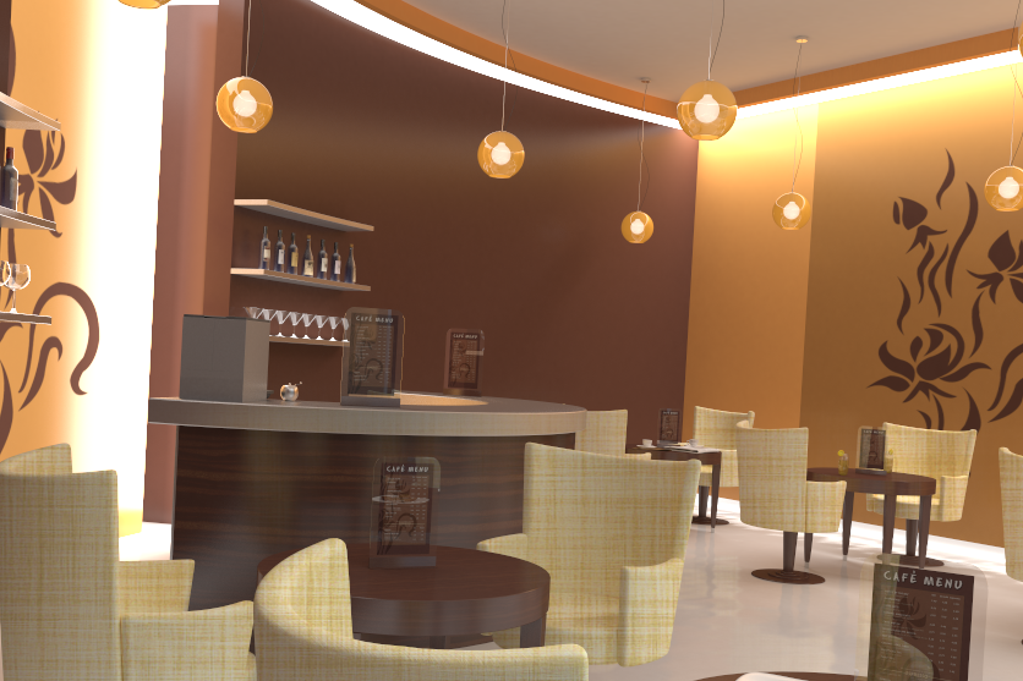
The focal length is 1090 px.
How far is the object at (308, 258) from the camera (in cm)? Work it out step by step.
Edge pixels: (308, 235), (308, 276)
Physical size ≈ 29.1 cm
Apparent size = 276 − 235 = 41 px
Distance from the camera = focal length × physical size ÷ apparent size = 1090 × 29.1 ÷ 41 = 773.6 cm
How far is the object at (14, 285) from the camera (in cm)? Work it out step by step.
Edge pixels: (22, 264), (10, 313)
Physical size ≈ 22.2 cm
Apparent size = √((22 − 10)² + (313 − 264)²) = 50 px
Distance from the camera = focal length × physical size ÷ apparent size = 1090 × 22.2 ÷ 50 = 484.0 cm
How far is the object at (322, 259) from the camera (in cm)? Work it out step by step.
Edge pixels: (322, 239), (322, 279)
Physical size ≈ 28.2 cm
Apparent size = 279 − 239 = 40 px
Distance from the camera = focal length × physical size ÷ apparent size = 1090 × 28.2 ÷ 40 = 768.5 cm
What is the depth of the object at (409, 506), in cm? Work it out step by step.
Edge pixels: (409, 457), (403, 567)
Physical size ≈ 33.1 cm
Apparent size = √((409 − 403)² + (567 − 457)²) = 110 px
Distance from the camera = focal length × physical size ÷ apparent size = 1090 × 33.1 ÷ 110 = 328.0 cm
